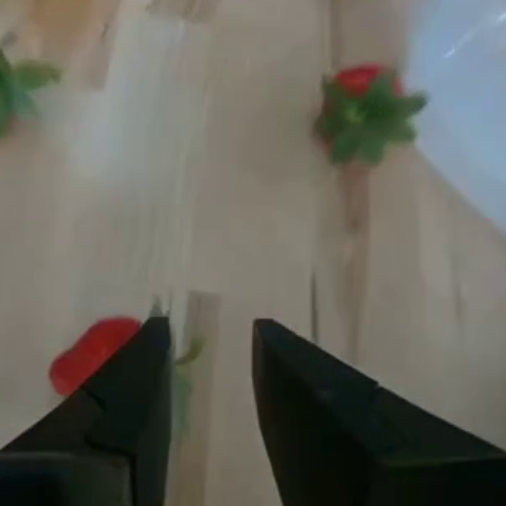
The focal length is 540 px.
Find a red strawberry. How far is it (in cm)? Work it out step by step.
Pixel: (93, 344)
Endpoints: (54, 385), (127, 317)
Apparent size = √((127 - 54)² + (385 - 317)²) = 100 px
True size ≈ 3.0 cm
Distance from the camera = focal length × true size / apparent size = 540 × 3.0 / 100 = 16.2 cm
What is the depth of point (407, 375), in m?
0.182
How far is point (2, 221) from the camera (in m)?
0.188
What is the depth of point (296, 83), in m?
0.231
